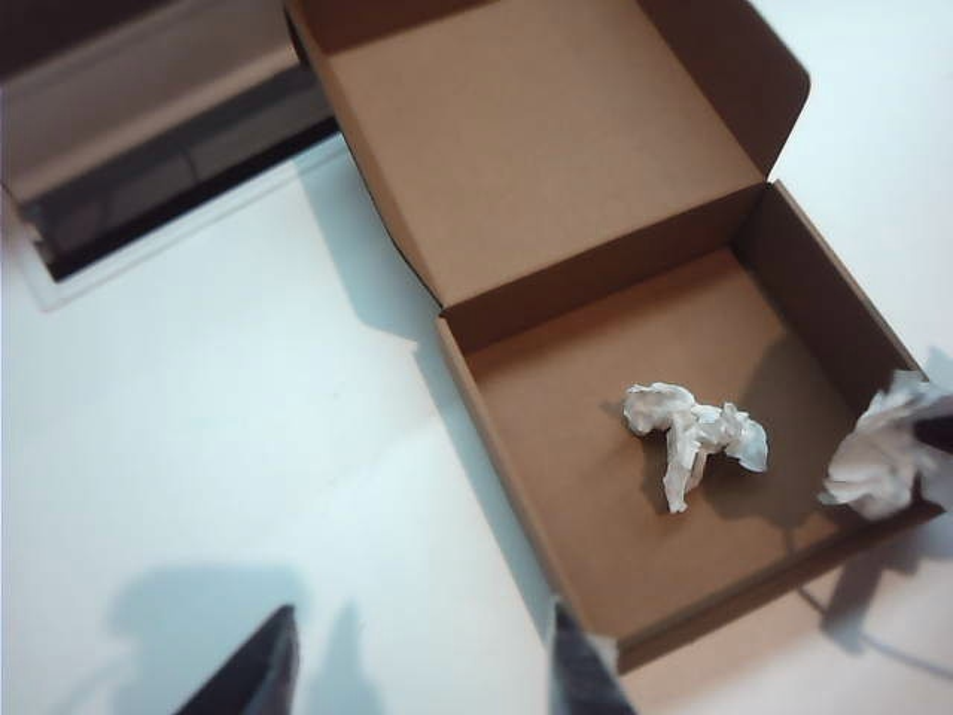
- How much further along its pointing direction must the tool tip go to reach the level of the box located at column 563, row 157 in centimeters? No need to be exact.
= 32
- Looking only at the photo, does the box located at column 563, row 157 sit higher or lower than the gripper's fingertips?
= Higher
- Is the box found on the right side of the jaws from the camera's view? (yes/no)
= Yes
